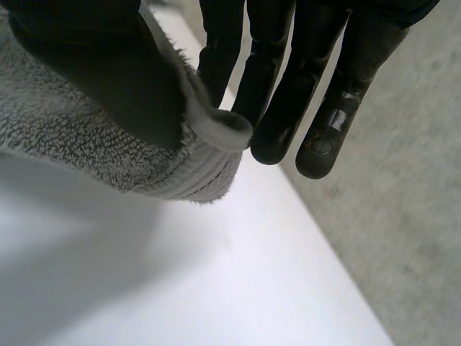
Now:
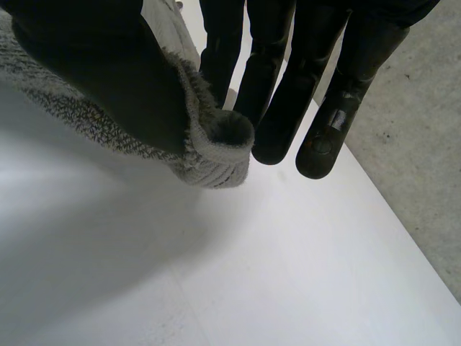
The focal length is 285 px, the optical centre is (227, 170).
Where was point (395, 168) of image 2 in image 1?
[343, 221]
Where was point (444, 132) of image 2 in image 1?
[385, 191]
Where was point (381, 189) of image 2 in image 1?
[330, 240]
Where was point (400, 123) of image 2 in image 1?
[347, 180]
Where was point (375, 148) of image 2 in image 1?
[325, 201]
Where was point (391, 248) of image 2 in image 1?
[337, 305]
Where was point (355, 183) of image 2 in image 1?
[305, 238]
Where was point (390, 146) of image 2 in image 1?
[339, 200]
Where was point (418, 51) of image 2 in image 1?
[362, 116]
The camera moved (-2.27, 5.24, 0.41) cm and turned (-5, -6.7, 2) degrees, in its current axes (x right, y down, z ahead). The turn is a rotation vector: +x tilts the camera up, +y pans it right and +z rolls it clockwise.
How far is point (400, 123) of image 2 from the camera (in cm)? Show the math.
In image 1: (347, 180)
Lens distortion: small
With the camera's turn undone = (347, 180) rotated by (5, 6.7, -2) degrees = (389, 150)
Disparity in y = 150 − 123 = 27 px
Pixels from centre = 150 − 170 = -20 px
Depth = (focal length × move down − pixels from centre × move ahead) / disparity = (285 × 5.24 − (-20) × 0.41) / 27 = (1493.4 − (-8.2)) / 27 = 1501.6 / 27 = 55.6 cm
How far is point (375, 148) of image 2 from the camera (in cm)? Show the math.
In image 1: (325, 201)
Lens distortion: small
With the camera's turn undone = (325, 201) rotated by (5, 6.7, -2) degrees = (364, 173)
Disparity in y = 173 − 148 = 25 px
Pixels from centre = 173 − 170 = 3 px
Depth = (focal length × move down − pixels from centre × move ahead) / disparity = (285 × 5.24 − 3 × 0.41) / 25 = (1493.4 − 1.23) / 25 = 1492.17 / 25 = 59.7 cm
